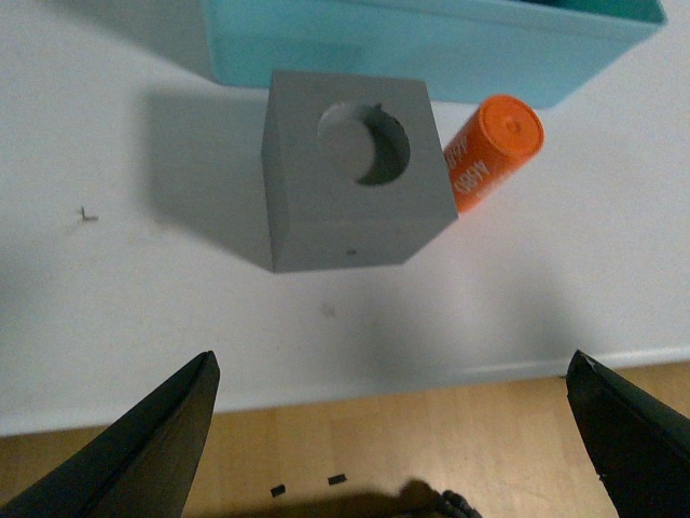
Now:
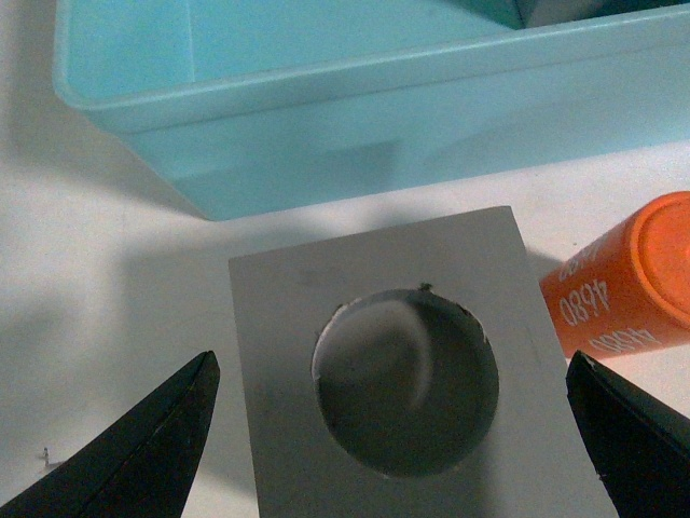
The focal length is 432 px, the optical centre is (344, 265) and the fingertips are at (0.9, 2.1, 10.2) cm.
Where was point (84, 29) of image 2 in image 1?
out of view
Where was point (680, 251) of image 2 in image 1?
[502, 118]
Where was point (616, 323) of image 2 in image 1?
[468, 161]
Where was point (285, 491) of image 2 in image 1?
[301, 177]
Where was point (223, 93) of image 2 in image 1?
out of view
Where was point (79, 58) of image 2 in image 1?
out of view
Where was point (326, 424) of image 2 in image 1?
[323, 154]
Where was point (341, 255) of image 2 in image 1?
[335, 81]
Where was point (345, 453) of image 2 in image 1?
[332, 169]
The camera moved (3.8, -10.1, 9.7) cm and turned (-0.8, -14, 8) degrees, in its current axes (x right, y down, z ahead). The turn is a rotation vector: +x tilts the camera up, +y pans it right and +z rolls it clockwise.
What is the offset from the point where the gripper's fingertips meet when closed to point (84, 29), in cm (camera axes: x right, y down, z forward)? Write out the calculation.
Same point in image 1: out of view, so can't triangulate
Depth ~ 13.5 cm
Right of the camera = (x - centre x) * depth / focal length = (84 - 344) * 13.5 / 432 = -8.1 cm
Down from the camera = (y - centre y) * depth / focal length = (29 - 265) * 13.5 / 432 = -7.4 cm
From the fingertips = (right, down, depth) - fingertips = (-8.1, -7.4, 13.5) - (0.9, 2.1, 10.2) = (-9.0, -9.5, 3.3) cm
Would the fingertips close on that exact spot? no
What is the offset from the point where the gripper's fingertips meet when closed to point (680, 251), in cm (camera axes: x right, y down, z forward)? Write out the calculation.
Same point in image 1: (502, 118)
Lens distortion: small
Corrected for the turn = (502, 118) rotated by (0.8, 14, -8) degrees = (610, 61)
Disparity in y = 61 - 251 = -190 px
Pixels from centre = 61 - 265 = -204 px
Depth = (focal length * move down - pixels from centre * move ahead) / disparity = (432 * (-10.1) - (-204) * 9.7) / (-190) = (-4363.2 - (-1978.8)) / (-190) = -2384.4 / (-190) = 12.5 cm
Right of the camera ~ 9.9 cm
Down from the camera ~ -0.4 cm
From the fingertips = (right, down, depth) - fingertips = (9.9, -0.4, 12.5) - (0.9, 2.1, 10.2) = (9.0, -2.5, 2.3) cm
Would the fingertips close on that exact spot? no
